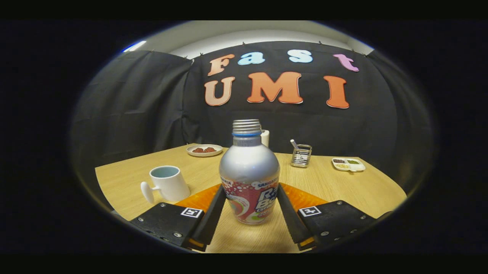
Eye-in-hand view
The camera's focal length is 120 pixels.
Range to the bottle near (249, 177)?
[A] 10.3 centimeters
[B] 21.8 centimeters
A
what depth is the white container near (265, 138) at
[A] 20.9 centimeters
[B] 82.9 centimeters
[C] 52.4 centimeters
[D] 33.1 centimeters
C
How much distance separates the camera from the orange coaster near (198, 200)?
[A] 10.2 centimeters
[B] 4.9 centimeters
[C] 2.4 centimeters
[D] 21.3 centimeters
A
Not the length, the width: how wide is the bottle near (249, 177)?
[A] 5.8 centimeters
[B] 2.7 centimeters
A
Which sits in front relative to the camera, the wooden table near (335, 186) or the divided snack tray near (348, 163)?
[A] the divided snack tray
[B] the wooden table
B
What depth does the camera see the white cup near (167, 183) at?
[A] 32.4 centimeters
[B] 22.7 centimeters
B
